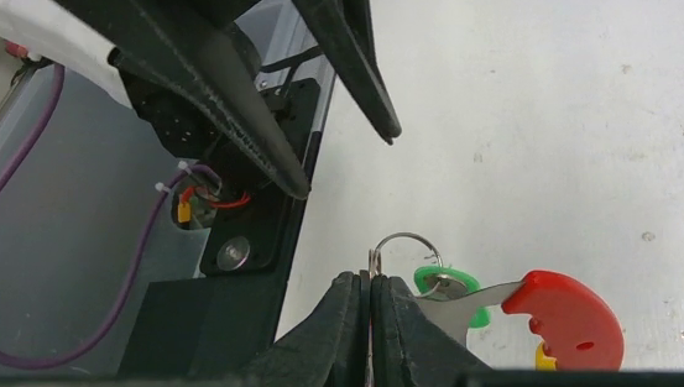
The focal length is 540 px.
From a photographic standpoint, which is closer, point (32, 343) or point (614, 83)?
point (614, 83)

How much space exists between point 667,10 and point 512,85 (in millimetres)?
122

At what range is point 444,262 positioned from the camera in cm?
34.3

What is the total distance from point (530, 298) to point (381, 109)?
0.247 feet

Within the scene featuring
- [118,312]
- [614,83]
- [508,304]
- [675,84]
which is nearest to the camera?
[508,304]

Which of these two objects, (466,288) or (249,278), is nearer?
(466,288)

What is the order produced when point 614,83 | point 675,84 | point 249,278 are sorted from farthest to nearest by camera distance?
1. point 249,278
2. point 614,83
3. point 675,84

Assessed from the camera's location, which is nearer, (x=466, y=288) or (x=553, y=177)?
(x=466, y=288)

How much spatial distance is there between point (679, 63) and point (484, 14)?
17.3cm

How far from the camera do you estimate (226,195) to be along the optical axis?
45.5 cm

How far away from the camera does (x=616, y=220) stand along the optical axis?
0.306 metres

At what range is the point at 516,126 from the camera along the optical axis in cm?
38.2

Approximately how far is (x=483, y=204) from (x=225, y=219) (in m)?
0.214

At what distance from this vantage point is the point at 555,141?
0.359 meters

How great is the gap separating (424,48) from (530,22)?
91mm

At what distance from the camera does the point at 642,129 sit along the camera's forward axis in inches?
13.14

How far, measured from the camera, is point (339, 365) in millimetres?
88

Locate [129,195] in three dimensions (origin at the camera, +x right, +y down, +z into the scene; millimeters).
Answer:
(-209, 3, 547)

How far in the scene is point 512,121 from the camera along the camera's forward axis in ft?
1.266

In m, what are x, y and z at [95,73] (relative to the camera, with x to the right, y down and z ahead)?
(-0.163, -0.080, 0.374)

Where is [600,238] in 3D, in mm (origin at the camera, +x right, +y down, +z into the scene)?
(152, 26, 305)

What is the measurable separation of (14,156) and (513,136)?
63.6cm

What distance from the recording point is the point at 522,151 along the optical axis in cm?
36.6
